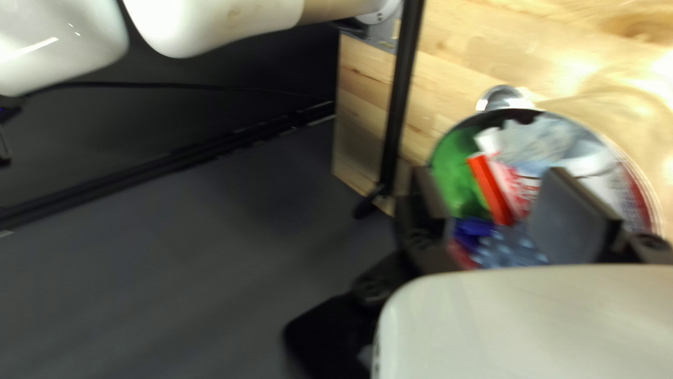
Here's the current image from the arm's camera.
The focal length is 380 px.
closer one (the spot at pixel column 292, row 288, the red-and-white wrapper at column 494, row 190) ... the red-and-white wrapper at column 494, row 190
the spot at pixel column 638, row 208 camera range ... 9.1 inches
3D distance between the red-and-white wrapper at column 494, row 190 and the spot at pixel column 623, row 331 ... 10.5 inches
